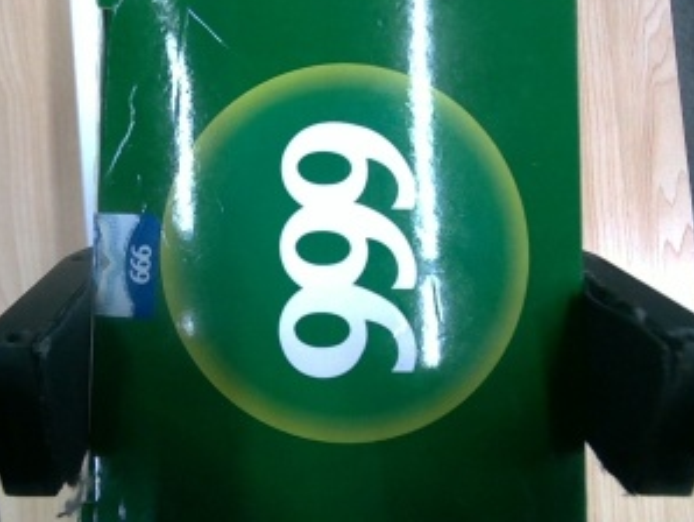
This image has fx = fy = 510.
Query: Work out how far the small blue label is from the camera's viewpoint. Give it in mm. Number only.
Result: 76
